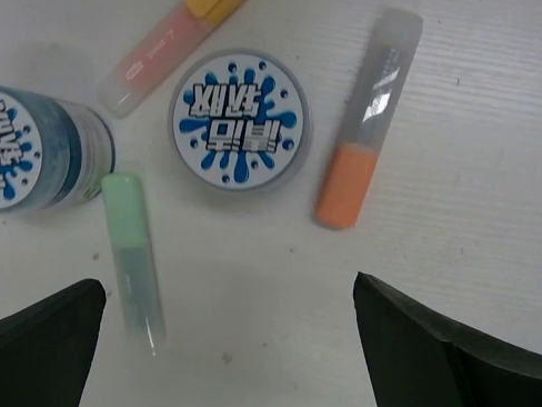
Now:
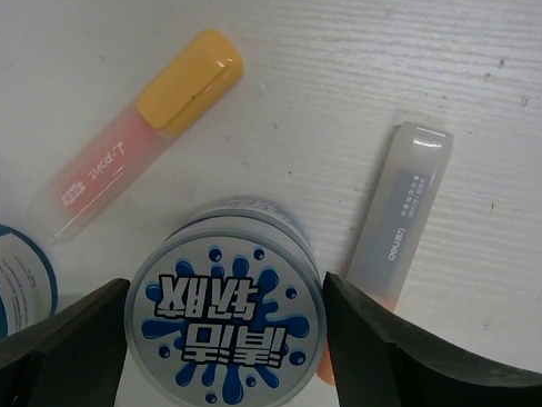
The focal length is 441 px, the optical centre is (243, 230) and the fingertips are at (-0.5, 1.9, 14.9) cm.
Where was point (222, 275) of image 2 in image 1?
[236, 82]
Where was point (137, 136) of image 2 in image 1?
[184, 24]
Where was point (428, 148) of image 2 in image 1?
[402, 26]
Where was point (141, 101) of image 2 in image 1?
out of view
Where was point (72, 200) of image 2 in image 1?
[133, 76]
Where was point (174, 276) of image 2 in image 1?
[204, 84]
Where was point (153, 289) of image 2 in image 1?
[189, 95]
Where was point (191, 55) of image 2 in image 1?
out of view
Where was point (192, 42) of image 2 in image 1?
out of view
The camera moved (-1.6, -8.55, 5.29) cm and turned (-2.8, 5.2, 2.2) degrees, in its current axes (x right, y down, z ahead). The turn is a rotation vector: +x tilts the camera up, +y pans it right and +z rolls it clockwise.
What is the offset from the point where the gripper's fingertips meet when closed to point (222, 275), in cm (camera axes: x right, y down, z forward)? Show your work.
Same point in image 1: (236, 82)
Lens distortion: small
Corrected for the turn = (236, 82) rotated by (2.8, -5.2, -2.2) degrees = (189, 58)
Disparity in y = 58 − 275 = -217 px
Pixels from centre = 58 − 230 = -172 px
Depth = (focal length × move down − pixels from centre × move ahead) ÷ disparity = (441 × (-8.55) − (-172) × 5.29) ÷ (-217) = (-3770.55 − (-909.88)) ÷ (-217) = -2860.67 ÷ (-217) = 13.2 cm
Right of the camera = (x − centre x) × depth ÷ focal length = (222 − 243) × 13.2 ÷ 441 = -0.6 cm
Down from the camera = (y − centre y) × depth ÷ focal length = (275 − 230) × 13.2 ÷ 441 = 1.3 cm
From the fingertips = (right, down, depth) − fingertips = (-0.6, 1.3, 13.2) − (-0.5, 1.9, 14.9) = (-0.1, -0.6, -1.7) cm
Between the fingers? maybe
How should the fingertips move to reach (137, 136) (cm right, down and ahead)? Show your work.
Same point in image 1: (184, 24)
Lens distortion: small
Corrected for the turn = (184, 24) rotated by (2.8, -5.2, -2.2) degrees = (132, -4)
Disparity in y = -4 − 136 = -140 px
Pixels from centre = -4 − 230 = -234 px
Depth = (focal length × move down − pixels from centre × move ahead) ÷ disparity = (441 × (-8.55) − (-234) × 5.29) ÷ (-140) = (-3770.55 − (-1237.86)) ÷ (-140) = -2532.69 ÷ (-140) = 18.1 cm
Right of the camera = (x − centre x) × depth ÷ focal length = (137 − 243) × 18.1 ÷ 441 = -4.4 cm
Down from the camera = (y − centre y) × depth ÷ focal length = (136 − 230) × 18.1 ÷ 441 = -3.9 cm
From the fingertips = (right, down, depth) − fingertips = (-4.4, -3.9, 18.1) − (-0.5, 1.9, 14.9) = (-3.9, -5.8, 3.2) cm
Between the fingers? no
